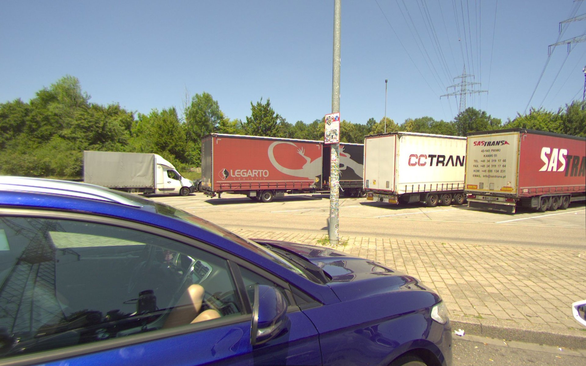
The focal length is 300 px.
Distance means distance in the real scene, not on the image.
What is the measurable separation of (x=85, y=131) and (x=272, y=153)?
94.9 feet

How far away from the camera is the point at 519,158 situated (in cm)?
1435

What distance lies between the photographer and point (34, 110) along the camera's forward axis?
39611 millimetres

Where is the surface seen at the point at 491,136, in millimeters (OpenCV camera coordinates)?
(9896, -2337, 15115)

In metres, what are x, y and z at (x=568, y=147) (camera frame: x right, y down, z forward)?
(15.51, -2.06, 17.06)

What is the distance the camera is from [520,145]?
567 inches

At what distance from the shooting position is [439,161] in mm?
17676

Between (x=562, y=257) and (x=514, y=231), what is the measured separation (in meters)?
3.93

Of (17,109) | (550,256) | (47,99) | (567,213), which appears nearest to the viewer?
(550,256)

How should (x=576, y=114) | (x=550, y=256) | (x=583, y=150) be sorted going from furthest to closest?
(x=576, y=114) → (x=583, y=150) → (x=550, y=256)

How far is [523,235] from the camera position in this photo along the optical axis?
8.63 metres

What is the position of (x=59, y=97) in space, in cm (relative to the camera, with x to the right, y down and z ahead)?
(-3063, -1099, 3902)

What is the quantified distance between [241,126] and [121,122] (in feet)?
56.2

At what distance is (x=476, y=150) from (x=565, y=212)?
4859 mm

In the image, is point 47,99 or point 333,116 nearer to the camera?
point 333,116

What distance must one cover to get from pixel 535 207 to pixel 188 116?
3891 centimetres

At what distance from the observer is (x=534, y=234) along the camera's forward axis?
8957 mm

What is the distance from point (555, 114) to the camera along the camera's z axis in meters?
36.7

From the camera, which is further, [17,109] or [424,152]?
[17,109]

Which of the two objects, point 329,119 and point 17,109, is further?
point 17,109

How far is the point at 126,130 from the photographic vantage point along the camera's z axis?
135 feet

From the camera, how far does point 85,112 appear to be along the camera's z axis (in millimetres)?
37042

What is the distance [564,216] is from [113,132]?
149ft
